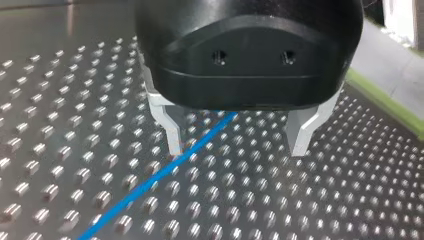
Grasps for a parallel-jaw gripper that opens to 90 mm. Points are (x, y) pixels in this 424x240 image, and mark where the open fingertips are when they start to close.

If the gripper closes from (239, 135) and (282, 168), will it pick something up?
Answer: No

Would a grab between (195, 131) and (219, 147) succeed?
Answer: Yes

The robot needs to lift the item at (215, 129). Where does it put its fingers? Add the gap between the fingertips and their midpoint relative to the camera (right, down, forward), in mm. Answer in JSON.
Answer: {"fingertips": [[193, 130], [219, 150]], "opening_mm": 27, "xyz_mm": [-7, 9, 242]}

